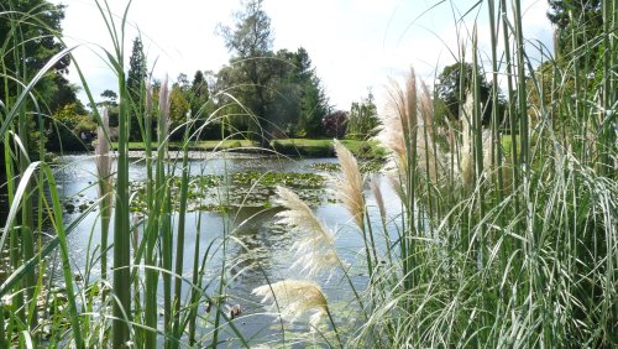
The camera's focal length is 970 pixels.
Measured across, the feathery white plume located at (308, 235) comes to 0.20 metres.
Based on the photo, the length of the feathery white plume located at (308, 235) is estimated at 0.50 metres.
